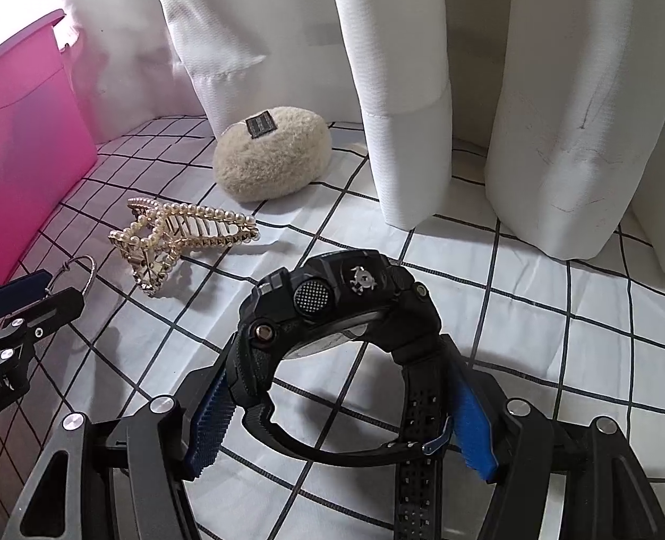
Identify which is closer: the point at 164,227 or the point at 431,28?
the point at 431,28

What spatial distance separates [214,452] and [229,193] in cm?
15.5

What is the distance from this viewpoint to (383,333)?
0.103m

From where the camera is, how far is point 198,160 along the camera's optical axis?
247 millimetres

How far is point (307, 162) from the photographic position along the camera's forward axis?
0.608 ft

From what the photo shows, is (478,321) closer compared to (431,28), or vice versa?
(431,28)

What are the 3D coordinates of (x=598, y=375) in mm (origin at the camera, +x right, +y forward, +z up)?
(127, 113, -52)

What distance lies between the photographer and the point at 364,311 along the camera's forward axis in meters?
0.090

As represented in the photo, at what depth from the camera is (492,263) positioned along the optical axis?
15.8cm

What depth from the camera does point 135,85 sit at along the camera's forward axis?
29.0 centimetres

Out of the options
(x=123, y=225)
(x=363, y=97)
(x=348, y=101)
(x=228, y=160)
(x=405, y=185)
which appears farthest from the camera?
(x=348, y=101)

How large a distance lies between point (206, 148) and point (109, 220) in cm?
10.4

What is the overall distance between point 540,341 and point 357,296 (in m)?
0.102

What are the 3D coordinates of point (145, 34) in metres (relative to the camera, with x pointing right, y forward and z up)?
(-0.206, 0.246, 0.255)

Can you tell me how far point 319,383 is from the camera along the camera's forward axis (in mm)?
134

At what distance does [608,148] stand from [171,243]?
222 millimetres

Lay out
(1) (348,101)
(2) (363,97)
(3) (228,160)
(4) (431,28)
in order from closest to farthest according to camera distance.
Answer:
(4) (431,28) < (2) (363,97) < (3) (228,160) < (1) (348,101)

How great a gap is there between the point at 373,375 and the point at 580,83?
0.146 metres

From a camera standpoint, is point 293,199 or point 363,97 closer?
point 363,97

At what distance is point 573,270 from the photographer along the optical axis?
148mm

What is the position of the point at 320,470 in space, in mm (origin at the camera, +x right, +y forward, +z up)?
(-5, 112, -79)

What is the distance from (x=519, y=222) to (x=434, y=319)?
0.097m

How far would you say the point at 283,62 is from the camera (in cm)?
19.4
